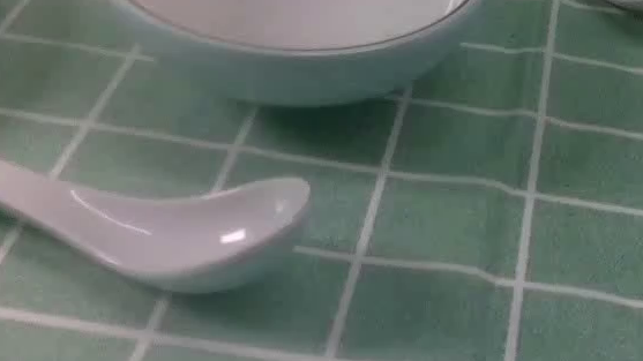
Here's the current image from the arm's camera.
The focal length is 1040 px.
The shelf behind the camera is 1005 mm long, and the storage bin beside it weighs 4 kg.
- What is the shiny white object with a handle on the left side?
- a white spoon
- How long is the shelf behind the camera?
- The shelf behind the camera is 1005 mm long.
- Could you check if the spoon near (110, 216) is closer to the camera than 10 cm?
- No.
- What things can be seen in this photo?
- spoon, bowl, green checked tablecloth
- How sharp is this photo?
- The photo is a little soft and grainy, without crisp fine detail.
